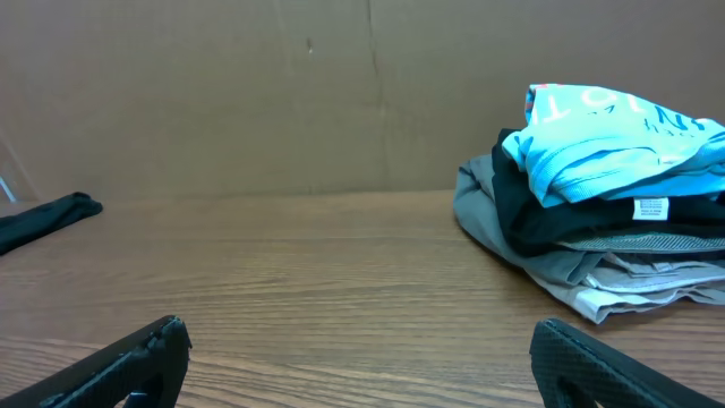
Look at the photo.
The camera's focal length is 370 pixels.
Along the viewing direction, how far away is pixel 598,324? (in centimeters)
32.3 centimeters
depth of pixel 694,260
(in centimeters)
32.8 centimeters
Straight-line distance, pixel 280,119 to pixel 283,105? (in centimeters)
2.5 centimeters
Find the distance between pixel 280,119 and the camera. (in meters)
0.641 meters
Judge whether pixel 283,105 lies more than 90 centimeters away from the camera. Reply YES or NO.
NO
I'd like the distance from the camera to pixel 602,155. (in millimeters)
317 millimeters
